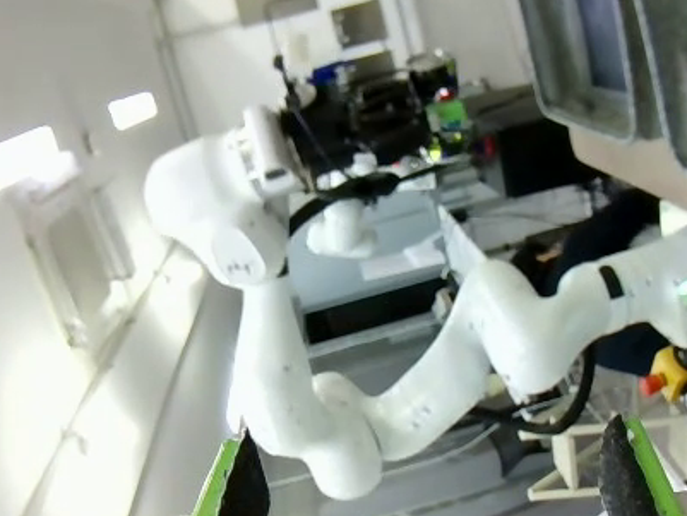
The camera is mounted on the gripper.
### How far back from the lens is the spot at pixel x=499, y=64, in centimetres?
374.8 cm

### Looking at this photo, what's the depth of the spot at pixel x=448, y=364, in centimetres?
90.1 cm

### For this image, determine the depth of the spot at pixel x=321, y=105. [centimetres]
62.1 cm

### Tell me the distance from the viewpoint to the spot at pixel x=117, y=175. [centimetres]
383.1 cm

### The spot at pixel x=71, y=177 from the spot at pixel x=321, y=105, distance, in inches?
116.2 in

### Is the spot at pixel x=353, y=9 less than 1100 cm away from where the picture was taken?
yes

